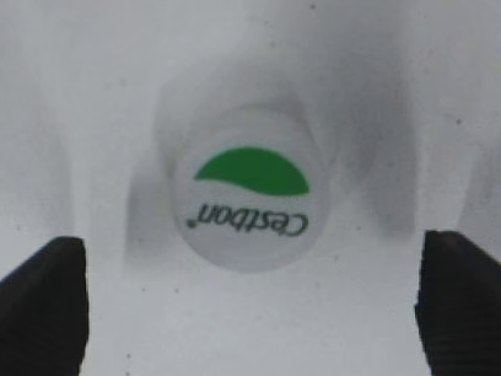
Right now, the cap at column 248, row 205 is two centimetres from the gripper tips.
